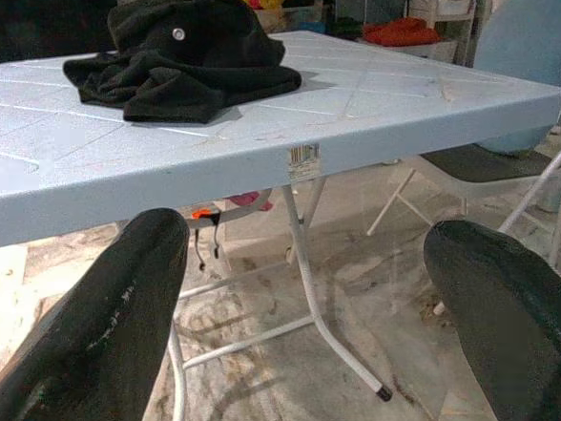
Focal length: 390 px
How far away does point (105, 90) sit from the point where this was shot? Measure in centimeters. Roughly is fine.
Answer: Its depth is about 47 centimeters.
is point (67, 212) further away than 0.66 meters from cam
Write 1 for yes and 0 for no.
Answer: 0
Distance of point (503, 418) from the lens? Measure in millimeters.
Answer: I'd estimate 75 millimeters.
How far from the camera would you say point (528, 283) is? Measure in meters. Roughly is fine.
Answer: I'd say 0.07 meters.
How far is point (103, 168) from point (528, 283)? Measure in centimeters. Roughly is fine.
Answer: 33 centimeters
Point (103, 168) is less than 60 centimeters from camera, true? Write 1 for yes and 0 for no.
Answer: 1
